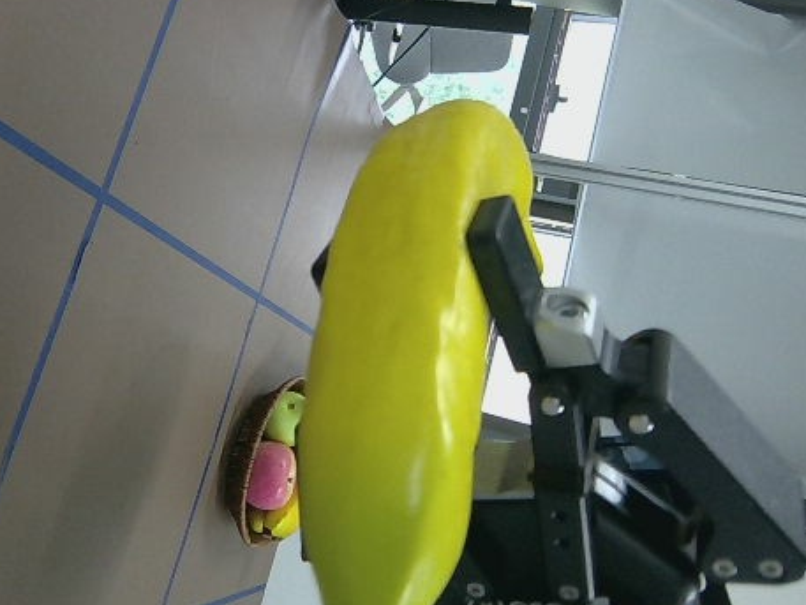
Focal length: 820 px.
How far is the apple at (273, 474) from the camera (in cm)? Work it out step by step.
True size ~ 8.5 cm
Opposite edges: (264, 510), (281, 443)
Apparent size = sqrt((281 - 264)**2 + (510 - 443)**2) = 69 px
Depth = focal length * true size / apparent size = 820 * 8.5 / 69 = 101.0 cm
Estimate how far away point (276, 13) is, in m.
0.921
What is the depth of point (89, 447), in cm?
73.4
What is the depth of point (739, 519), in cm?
18.8
